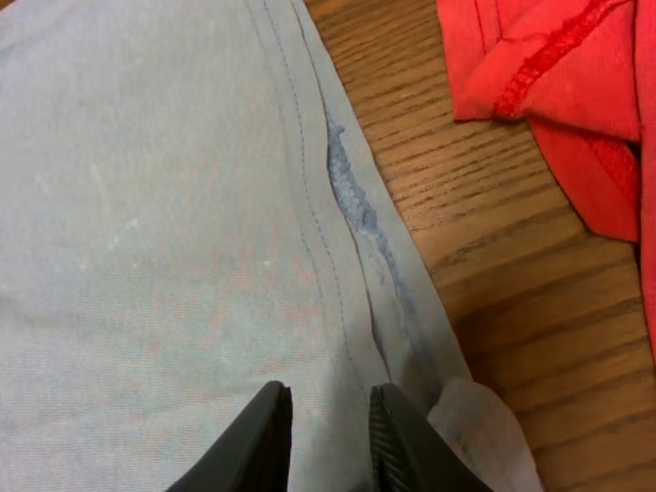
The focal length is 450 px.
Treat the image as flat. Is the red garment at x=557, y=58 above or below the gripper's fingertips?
Above.
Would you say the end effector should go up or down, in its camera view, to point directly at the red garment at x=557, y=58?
Up.
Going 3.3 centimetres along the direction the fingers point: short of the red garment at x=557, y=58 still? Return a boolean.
True
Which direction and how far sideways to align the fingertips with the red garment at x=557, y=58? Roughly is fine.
Right 6 centimetres.
